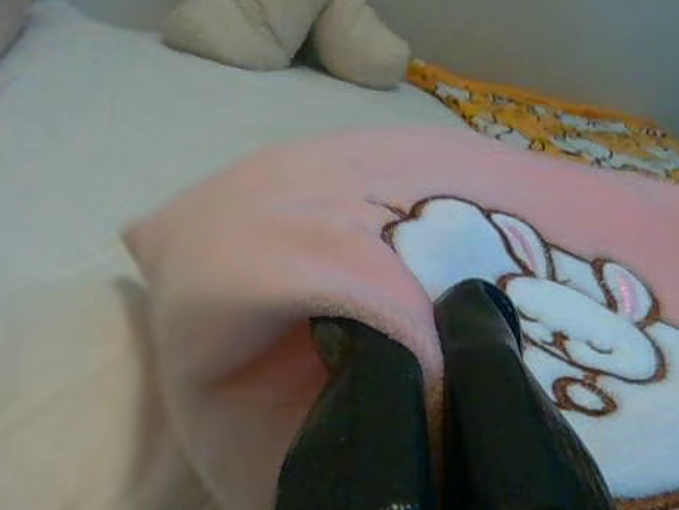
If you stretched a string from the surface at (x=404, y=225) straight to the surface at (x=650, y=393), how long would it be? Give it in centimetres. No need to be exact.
6 cm

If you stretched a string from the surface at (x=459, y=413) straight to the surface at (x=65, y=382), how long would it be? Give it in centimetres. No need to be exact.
31 cm

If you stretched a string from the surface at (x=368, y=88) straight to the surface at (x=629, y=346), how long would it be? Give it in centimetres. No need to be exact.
109 cm

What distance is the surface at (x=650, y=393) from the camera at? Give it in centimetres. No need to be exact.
11 cm

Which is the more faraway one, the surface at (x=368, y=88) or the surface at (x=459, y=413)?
the surface at (x=368, y=88)

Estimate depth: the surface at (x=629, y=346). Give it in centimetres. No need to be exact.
12 cm

